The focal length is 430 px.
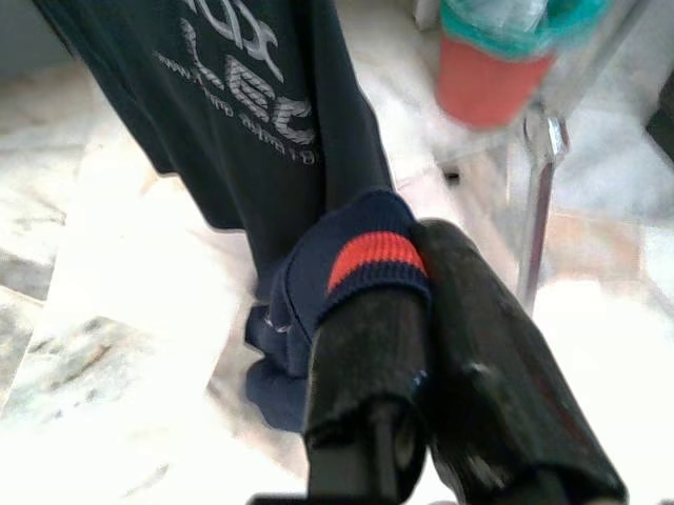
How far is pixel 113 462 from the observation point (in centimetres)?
67.9

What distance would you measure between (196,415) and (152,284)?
0.845 ft

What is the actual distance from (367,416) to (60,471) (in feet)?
2.706

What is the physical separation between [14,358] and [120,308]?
0.195m

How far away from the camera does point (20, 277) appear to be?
816 mm

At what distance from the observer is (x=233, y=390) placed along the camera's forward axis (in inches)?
28.23

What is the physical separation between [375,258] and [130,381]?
2.592 ft

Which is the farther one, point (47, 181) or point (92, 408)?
point (47, 181)

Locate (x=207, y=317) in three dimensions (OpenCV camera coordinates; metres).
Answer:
(-0.235, 0.127, 0.772)

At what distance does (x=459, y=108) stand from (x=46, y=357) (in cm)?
92.4

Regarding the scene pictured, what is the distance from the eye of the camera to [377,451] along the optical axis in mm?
63

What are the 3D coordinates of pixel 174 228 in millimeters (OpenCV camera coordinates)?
(-326, -37, 848)

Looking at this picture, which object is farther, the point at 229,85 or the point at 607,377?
the point at 607,377

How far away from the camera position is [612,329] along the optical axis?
29.66 inches

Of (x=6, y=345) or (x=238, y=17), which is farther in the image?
(x=6, y=345)

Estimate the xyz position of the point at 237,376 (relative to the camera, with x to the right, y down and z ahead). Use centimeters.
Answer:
(-17.1, 22.0, 72.6)

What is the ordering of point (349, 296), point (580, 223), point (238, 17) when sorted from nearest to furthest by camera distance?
point (349, 296) → point (238, 17) → point (580, 223)

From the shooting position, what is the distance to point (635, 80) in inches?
38.43

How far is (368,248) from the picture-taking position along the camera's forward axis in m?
0.070

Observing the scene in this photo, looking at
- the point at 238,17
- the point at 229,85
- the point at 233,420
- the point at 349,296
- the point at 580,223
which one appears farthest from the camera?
the point at 580,223

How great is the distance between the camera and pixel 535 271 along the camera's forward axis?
2.078ft

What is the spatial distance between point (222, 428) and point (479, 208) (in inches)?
24.48

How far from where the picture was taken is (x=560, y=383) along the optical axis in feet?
0.234
